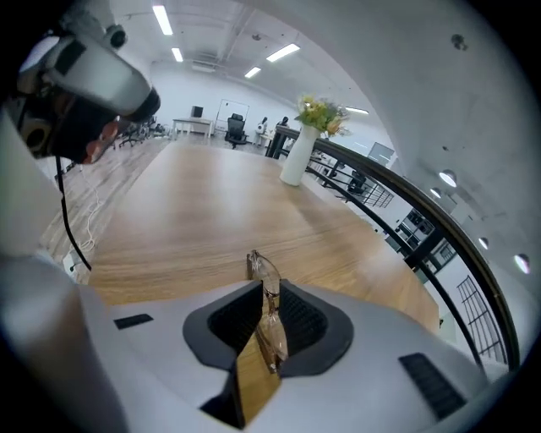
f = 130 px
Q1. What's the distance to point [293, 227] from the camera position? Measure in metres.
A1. 0.282 m

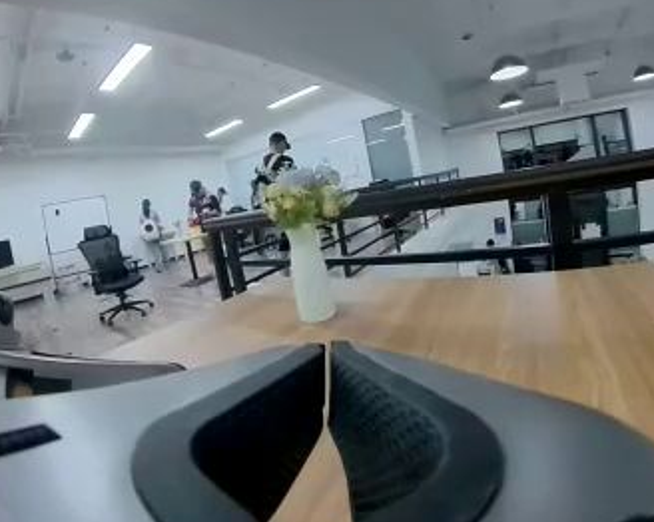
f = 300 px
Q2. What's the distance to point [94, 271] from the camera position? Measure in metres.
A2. 2.982 m

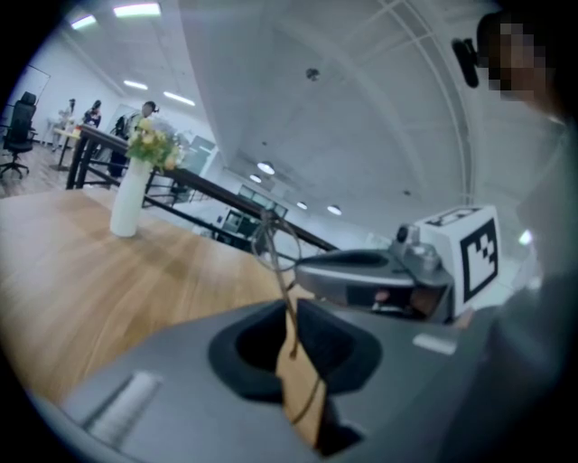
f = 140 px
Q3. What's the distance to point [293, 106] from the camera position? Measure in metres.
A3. 2.395 m

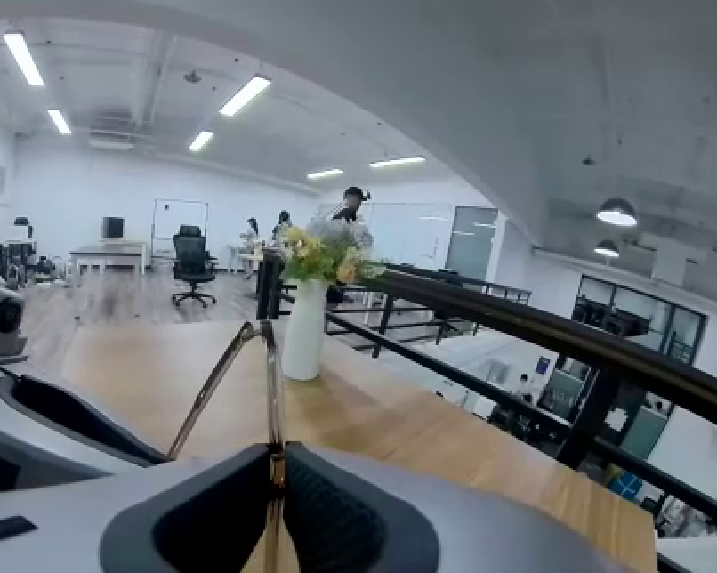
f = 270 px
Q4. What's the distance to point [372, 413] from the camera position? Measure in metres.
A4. 0.514 m

